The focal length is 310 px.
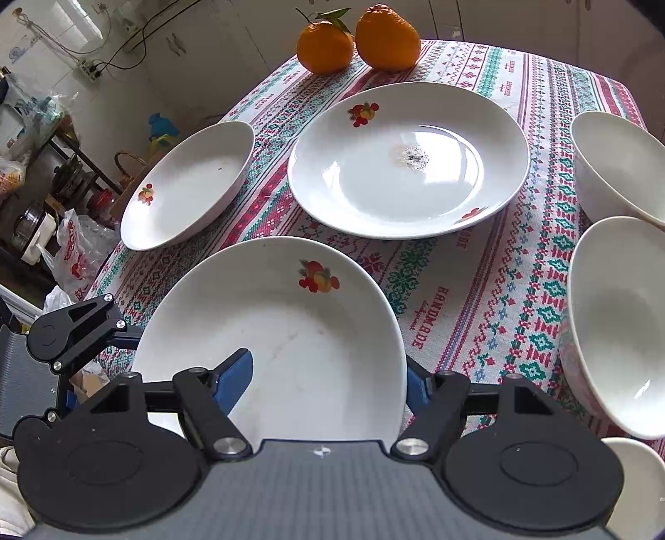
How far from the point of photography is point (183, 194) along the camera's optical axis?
32.0 centimetres

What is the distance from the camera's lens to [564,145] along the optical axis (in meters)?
0.188

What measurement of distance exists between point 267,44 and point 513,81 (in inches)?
44.88

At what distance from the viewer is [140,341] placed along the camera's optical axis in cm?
17.0

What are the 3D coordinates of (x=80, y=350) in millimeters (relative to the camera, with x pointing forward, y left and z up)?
(170, 176, -48)

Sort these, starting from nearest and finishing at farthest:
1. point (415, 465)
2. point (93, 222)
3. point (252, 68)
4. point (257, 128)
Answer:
point (415, 465) → point (257, 128) → point (93, 222) → point (252, 68)

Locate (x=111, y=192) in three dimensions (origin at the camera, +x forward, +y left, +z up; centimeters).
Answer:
(120.4, 102.5, 44.9)

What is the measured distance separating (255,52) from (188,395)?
4.687ft

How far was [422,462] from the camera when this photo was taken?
5.3 cm

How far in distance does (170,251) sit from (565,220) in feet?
1.127

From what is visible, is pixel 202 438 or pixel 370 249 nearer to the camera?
pixel 202 438

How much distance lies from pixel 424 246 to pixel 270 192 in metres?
0.148

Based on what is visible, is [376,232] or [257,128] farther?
[257,128]

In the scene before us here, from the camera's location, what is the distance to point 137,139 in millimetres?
1441

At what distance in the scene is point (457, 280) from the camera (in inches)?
6.87

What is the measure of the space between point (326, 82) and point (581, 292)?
384 mm

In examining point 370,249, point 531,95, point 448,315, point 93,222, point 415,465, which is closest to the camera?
point 415,465

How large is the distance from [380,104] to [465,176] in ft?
0.363

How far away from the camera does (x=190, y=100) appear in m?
1.477

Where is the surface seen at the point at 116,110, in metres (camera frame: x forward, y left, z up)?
(1.261, 1.163, 0.992)

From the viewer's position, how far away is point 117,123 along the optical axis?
51.11 inches

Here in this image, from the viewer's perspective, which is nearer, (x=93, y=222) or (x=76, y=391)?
(x=76, y=391)

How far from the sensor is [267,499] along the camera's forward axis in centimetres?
4.3
